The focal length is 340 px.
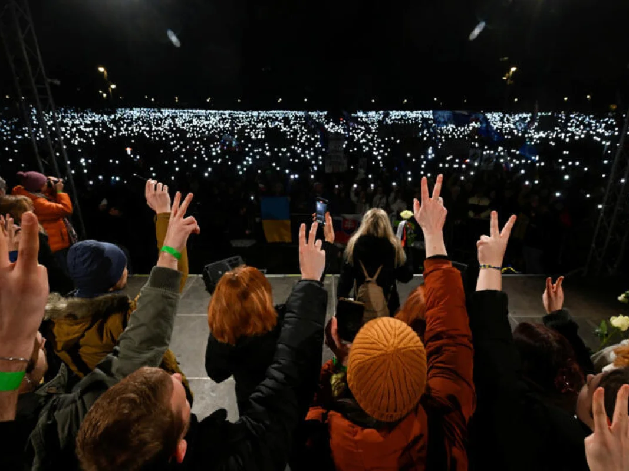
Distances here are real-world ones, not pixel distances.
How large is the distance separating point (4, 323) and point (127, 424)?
1.41ft

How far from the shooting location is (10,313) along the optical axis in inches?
35.3

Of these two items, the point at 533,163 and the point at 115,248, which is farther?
the point at 533,163

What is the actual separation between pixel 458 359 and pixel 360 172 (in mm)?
10592

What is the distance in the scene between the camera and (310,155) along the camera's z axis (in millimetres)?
18833

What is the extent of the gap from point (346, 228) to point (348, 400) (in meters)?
6.73

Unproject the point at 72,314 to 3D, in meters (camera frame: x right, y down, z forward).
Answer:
(-1.31, 0.42, 1.83)

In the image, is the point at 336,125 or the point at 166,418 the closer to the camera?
the point at 166,418

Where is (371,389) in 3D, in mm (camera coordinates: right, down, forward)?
(193, 523, 1134)

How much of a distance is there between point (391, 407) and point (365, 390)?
98 mm

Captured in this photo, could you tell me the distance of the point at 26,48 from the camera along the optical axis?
5.84 metres

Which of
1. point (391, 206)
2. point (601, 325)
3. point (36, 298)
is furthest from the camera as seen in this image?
point (391, 206)

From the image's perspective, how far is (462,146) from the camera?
37.5ft

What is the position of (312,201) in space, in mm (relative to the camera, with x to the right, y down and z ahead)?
(-60, -984, 9698)

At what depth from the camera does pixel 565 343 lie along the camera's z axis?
1777 millimetres

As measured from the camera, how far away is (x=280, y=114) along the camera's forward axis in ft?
224

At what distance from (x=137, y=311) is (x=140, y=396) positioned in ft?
1.49

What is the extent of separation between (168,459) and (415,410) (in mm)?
839

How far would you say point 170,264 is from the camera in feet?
4.94

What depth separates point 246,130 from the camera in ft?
108

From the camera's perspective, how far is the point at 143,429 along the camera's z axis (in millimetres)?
1005

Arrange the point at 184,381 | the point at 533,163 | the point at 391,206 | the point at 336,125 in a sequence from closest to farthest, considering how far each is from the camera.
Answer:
the point at 184,381, the point at 391,206, the point at 533,163, the point at 336,125

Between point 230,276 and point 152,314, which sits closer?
point 152,314
